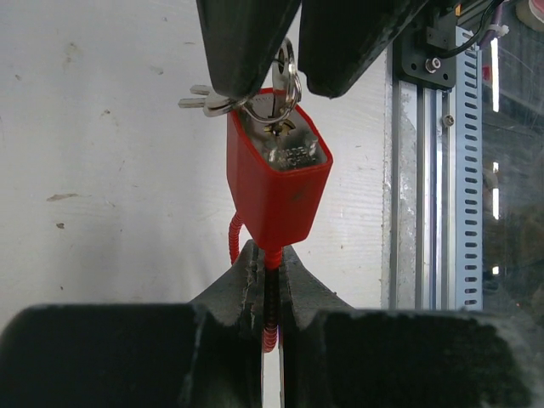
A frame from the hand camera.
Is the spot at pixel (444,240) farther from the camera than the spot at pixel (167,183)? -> yes
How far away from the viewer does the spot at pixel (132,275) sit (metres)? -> 0.202
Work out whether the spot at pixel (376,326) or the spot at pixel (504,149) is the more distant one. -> spot at pixel (504,149)
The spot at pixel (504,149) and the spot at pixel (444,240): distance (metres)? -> 0.135
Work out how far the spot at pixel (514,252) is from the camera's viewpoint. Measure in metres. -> 0.349
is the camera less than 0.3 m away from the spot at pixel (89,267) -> yes
